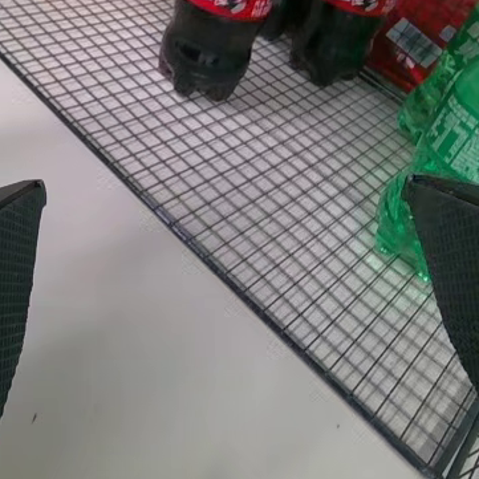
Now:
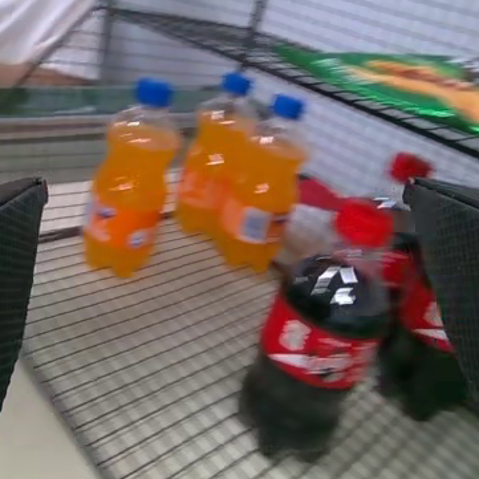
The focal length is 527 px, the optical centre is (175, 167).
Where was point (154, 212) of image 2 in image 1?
out of view
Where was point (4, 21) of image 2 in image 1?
out of view
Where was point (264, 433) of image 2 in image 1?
[182, 80]
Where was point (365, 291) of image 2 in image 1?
out of view
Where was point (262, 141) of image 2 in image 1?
out of view
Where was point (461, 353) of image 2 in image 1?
on the gripper
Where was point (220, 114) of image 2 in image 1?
out of view
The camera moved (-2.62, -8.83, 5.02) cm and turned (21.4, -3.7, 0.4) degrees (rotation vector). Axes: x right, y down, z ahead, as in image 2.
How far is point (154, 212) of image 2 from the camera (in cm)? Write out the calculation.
In image 1: out of view, so can't triangulate
Estimated depth ≈ 44.1 cm
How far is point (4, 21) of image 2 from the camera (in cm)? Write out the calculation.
In image 1: out of view, so can't triangulate
Estimated depth ≈ 105.0 cm
